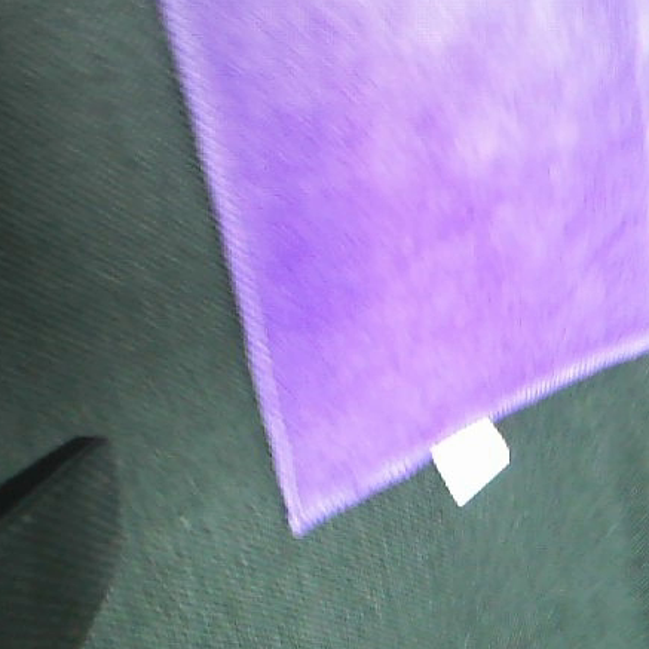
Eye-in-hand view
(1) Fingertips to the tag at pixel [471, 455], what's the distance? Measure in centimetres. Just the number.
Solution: 13.4
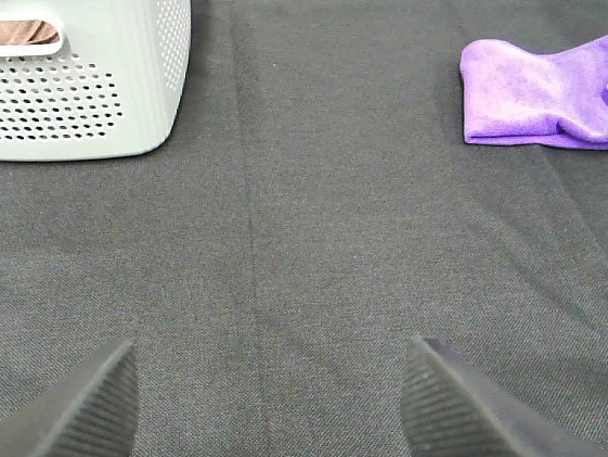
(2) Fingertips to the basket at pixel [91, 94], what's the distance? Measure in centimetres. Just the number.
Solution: 35.4
